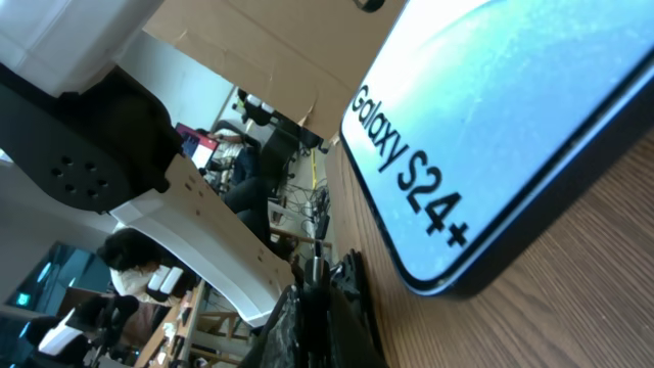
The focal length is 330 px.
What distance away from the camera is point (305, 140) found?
355.9 cm

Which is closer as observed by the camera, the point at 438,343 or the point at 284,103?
the point at 438,343

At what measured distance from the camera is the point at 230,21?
715 millimetres

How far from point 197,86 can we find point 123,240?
2328 millimetres

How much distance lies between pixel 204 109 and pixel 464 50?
3849 millimetres

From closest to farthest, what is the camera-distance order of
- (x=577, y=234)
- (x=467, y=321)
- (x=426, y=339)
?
(x=577, y=234), (x=467, y=321), (x=426, y=339)

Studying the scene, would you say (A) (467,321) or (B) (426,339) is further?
(B) (426,339)

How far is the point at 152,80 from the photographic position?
3404mm

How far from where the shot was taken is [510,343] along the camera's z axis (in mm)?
296

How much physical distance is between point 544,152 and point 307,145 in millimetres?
3546

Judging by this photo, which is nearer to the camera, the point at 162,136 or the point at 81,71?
the point at 81,71

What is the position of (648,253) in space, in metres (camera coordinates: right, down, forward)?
(0.240, 0.052, 0.243)

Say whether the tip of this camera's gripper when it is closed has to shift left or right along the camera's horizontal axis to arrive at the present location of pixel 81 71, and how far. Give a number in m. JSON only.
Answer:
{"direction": "left", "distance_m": 0.144}

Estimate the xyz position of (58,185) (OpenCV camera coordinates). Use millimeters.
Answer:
(-179, 2, 221)

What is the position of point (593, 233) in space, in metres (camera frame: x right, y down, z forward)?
(0.228, 0.043, 0.279)

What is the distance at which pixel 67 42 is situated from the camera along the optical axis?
0.603 ft

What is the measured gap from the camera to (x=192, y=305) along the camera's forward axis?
1.53 metres

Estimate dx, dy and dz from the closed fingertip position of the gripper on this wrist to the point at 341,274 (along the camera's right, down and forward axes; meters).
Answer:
(0.029, 0.118, 0.456)

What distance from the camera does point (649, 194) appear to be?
0.847ft

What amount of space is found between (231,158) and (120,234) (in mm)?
1861

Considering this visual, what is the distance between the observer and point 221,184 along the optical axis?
8.131 ft

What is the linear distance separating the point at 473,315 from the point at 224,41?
708 millimetres

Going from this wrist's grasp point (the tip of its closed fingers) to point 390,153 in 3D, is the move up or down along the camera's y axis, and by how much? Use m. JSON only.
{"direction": "up", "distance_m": 0.041}

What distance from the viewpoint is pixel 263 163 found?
3539 mm

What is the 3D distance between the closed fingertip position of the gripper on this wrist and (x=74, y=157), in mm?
205

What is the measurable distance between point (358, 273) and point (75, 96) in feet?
1.40

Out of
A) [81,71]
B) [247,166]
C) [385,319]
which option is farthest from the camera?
[247,166]
